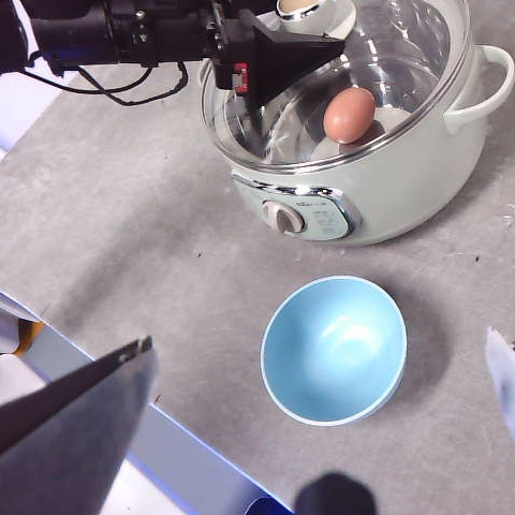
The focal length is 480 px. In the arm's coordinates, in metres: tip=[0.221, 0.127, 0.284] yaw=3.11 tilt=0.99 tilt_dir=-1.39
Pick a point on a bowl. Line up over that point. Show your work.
Bowl: pixel (334, 348)
Where the gripper would land: (437, 493)
Error right in the picture ≈ -0.074 m
Error up in the picture ≈ 0.114 m
Picture right, in the arm's axes = (cos(yaw), sin(yaw)) = (cos(3.11), sin(3.11)) = (-1.000, 0.032)
Picture up, in the arm's axes = (-sin(yaw), cos(yaw)) = (-0.032, -1.000)
Move = error right × picture right + error up × picture up = -0.074 × (-1.000, 0.032) + 0.114 × (-0.032, -1.000) = (0.070, -0.116) m
Target = tip + move = (0.221, 0.127) + (0.070, -0.116) = (0.291, 0.011) m
Distance to move = √(0.070² + (-0.116)²) = 0.135 m
Lined up already (within 0.02 m)? 0.135 ≥ 0.02, so no
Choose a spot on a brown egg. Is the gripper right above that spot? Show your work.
Brown egg: pixel (348, 117)
Where the gripper would land: (437, 493)
Error right in the picture ≈ -0.036 m
Error up in the picture ≈ 0.302 m
Picture right, in the arm's axes = (cos(yaw), sin(yaw)) = (cos(3.11), sin(3.11)) = (-1.000, 0.032)
Picture up, in the arm's axes = (-sin(yaw), cos(yaw)) = (-0.032, -1.000)
Move = error right × picture right + error up × picture up = -0.036 × (-1.000, 0.032) + 0.302 × (-0.032, -1.000) = (0.026, -0.303) m
Target = tip + move = (0.221, 0.127) + (0.026, -0.303) = (0.247, -0.176) m
Distance to move = √(0.026² + (-0.303)²) = 0.304 m
Lined up (within 0.02 m)? 0.304 ≥ 0.02, so no
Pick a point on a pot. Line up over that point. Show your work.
Pot: pixel (363, 192)
Where the gripper would land: (437, 493)
Error right in the picture ≈ -0.022 m
Error up in the picture ≈ 0.199 m
Picture right, in the arm's axes = (cos(yaw), sin(yaw)) = (cos(3.11), sin(3.11)) = (-1.000, 0.032)
Picture up, in the arm's axes = (-sin(yaw), cos(yaw)) = (-0.032, -1.000)
Move = error right × picture right + error up × picture up = -0.022 × (-1.000, 0.032) + 0.199 × (-0.032, -1.000) = (0.016, -0.200) m
Target = tip + move = (0.221, 0.127) + (0.016, -0.200) = (0.237, -0.073) m
Distance to move = √(0.016² + (-0.200)²) = 0.201 m
Lined up already (within 0.02 m)? 0.201 ≥ 0.02, so no
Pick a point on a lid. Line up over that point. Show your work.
Lid: pixel (406, 45)
Where the gripper would land: (437, 493)
Error right in the picture ≈ 0.025 m (measured parallel to the ground, though from here the point appears left of the landing spot)
Error up in the picture ≈ 0.383 m
Picture right, in the arm's axes = (cos(yaw), sin(yaw)) = (cos(3.11), sin(3.11)) = (-1.000, 0.032)
Picture up, in the arm's axes = (-sin(yaw), cos(yaw)) = (-0.032, -1.000)
Move = error right × picture right + error up × picture up = 0.025 × (-1.000, 0.032) + 0.383 × (-0.032, -1.000) = (-0.037, -0.382) m
Target = tip + move = (0.221, 0.127) + (-0.037, -0.382) = (0.184, -0.255) m
Distance to move = √((-0.037)² + (-0.382)²) = 0.384 m
Lined up already (within 0.02 m)? 0.384 ≥ 0.02, so no
